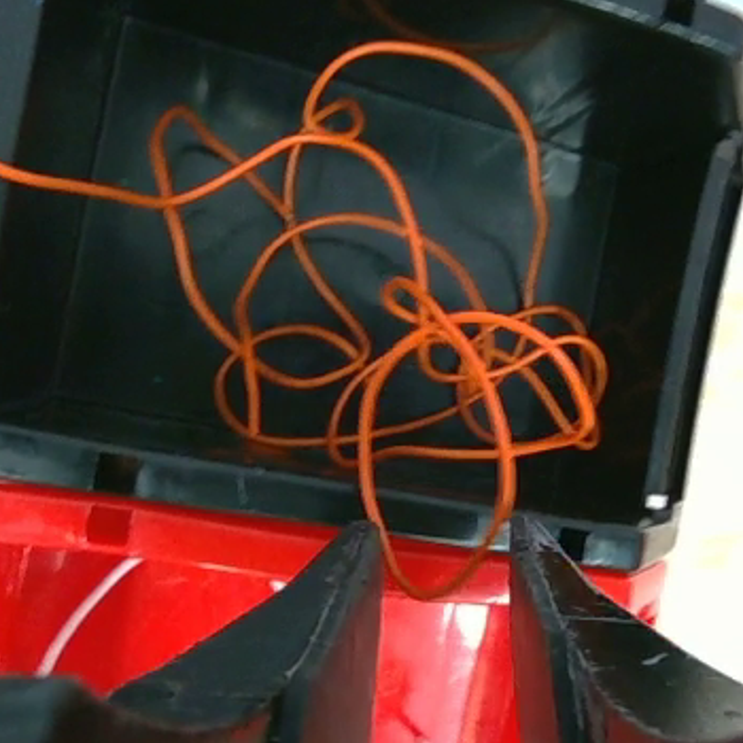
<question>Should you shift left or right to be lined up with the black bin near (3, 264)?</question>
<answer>Left</answer>
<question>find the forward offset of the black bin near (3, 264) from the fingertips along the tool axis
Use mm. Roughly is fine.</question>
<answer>Roughly 37 mm</answer>
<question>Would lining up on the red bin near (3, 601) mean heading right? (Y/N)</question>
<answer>N</answer>
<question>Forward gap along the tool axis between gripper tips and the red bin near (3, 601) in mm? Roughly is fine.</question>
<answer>Roughly 13 mm</answer>
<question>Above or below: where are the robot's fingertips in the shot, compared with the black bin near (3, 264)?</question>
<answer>Below</answer>
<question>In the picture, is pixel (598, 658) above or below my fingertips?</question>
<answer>Below</answer>
